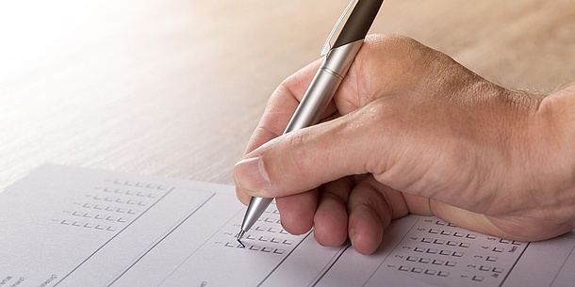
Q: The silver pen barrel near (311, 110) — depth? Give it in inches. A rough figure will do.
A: 18 in
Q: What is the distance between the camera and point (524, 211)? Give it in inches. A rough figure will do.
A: 17 in
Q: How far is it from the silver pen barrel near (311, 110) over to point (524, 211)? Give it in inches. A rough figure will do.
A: 3 in
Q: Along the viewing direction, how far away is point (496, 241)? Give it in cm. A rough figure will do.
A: 45 cm
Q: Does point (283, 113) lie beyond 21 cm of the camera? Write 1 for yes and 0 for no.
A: 1
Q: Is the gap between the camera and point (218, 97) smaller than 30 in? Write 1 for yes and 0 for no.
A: 1
